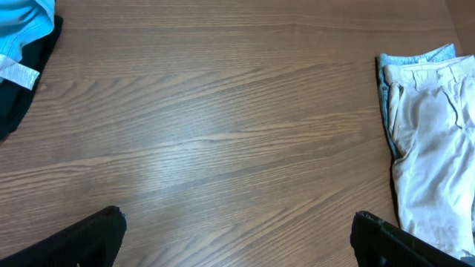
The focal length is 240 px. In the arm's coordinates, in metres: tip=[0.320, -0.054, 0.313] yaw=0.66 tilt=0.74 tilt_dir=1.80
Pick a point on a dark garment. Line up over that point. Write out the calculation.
Dark garment: at (17, 96)
Where the gripper would land: (165, 192)
Error right in the image ≈ -0.199 m
Error up in the image ≈ 0.122 m
Image right, in the arm's axes = (cos(yaw), sin(yaw)) = (cos(0.66), sin(0.66)) = (0.790, 0.613)
Image up, in the arm's axes = (-sin(yaw), cos(yaw)) = (-0.613, 0.790)
Move = error right · image right + error up · image up = -0.199 · (0.790, 0.613) + 0.122 · (-0.613, 0.790) = (-0.232, -0.026) m
New position = tip + move = (0.320, -0.054) + (-0.232, -0.026) = (0.088, -0.080) m
Length of the move = √((-0.232)² + (-0.026)²) = 0.233 m
Lined up already (within 0.02 m)? 0.233 ≥ 0.02, so no
